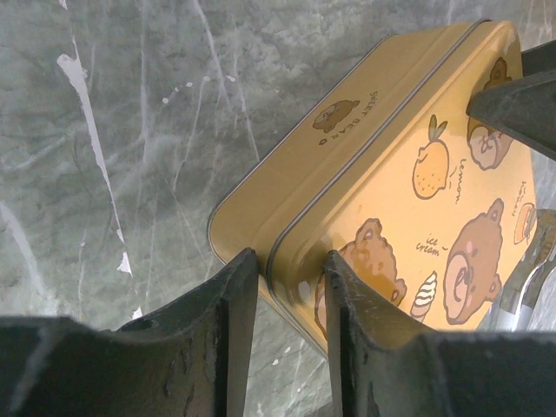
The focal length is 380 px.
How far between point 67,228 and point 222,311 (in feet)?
0.341

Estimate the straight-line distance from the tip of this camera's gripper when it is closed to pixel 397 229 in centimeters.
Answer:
5.3

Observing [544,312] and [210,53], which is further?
[544,312]

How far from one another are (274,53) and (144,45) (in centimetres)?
6.4

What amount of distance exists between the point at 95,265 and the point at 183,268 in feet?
0.130

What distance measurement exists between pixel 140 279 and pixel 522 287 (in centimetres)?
37.1

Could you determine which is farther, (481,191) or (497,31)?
(481,191)

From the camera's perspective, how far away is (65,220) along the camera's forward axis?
0.522ft

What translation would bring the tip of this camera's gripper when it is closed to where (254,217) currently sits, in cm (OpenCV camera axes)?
(-1.6, -1.4, 1.8)

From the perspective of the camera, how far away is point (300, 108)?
207mm

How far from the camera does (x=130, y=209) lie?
0.172m

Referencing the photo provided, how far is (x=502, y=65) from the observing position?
18.1 centimetres

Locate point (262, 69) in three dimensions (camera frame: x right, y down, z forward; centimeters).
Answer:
(-0.7, -7.0, 19.0)

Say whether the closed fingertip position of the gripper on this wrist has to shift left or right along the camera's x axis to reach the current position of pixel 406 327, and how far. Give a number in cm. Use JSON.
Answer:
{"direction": "right", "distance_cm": 2.0}

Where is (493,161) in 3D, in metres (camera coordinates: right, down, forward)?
(0.122, -0.027, 0.202)

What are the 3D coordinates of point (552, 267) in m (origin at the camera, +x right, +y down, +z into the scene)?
(0.291, 0.062, 0.372)

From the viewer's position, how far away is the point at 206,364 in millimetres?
72

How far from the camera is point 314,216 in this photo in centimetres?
14.7

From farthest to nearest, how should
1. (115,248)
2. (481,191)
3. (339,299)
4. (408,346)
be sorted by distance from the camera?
(481,191), (115,248), (339,299), (408,346)

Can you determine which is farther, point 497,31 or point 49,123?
point 497,31

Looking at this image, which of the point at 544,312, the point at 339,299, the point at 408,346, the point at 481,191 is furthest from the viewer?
the point at 544,312

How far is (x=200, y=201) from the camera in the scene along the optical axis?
189 millimetres

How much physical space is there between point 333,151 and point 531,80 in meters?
0.094

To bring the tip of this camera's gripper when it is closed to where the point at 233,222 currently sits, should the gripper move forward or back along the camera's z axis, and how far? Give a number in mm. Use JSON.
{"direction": "forward", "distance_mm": 26}

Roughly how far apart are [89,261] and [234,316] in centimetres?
9.9

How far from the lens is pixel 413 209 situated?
6.74 inches

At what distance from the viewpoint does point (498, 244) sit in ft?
0.759
